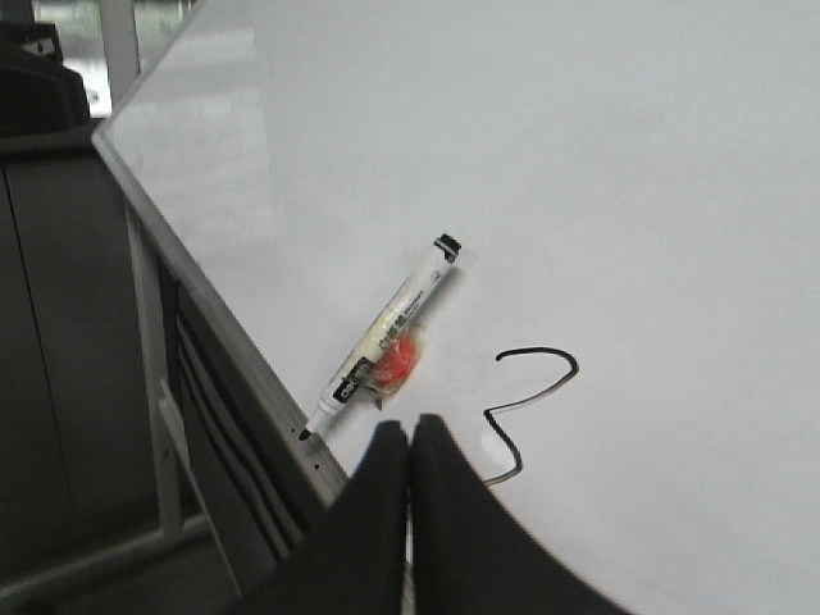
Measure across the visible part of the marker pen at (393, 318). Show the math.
Real size ≈ 13.7 cm
Edge pixels: (302, 438), (454, 240)
Size in pixels = √((454 - 302)² + (438 - 240)²) = 250 px
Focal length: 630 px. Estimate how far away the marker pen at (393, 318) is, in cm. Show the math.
Depth = focal length × real size / size in pixels = 630 × 13.7 / 250 = 34.5 cm
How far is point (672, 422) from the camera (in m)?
0.26
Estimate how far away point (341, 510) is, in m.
0.08
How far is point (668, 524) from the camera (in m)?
0.24
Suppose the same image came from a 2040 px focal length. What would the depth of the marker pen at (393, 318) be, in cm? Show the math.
Depth = focal length × real size / size in pixels = 2040 × 13.7 / 250 = 111.8 cm
